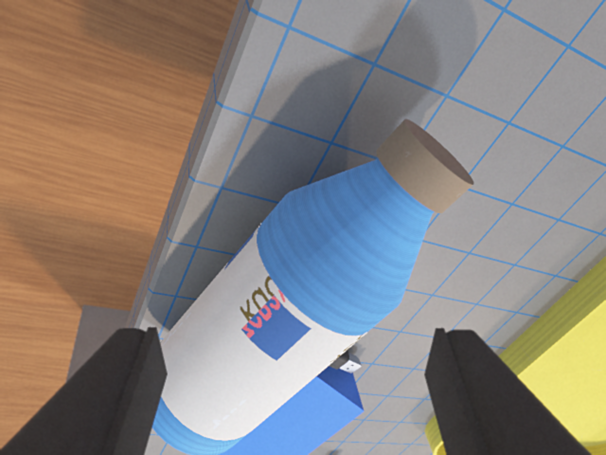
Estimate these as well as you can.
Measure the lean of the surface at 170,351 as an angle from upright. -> 5°
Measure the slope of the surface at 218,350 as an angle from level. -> 53°
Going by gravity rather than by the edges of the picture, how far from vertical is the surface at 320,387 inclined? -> 64°
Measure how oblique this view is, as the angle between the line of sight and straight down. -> 42°
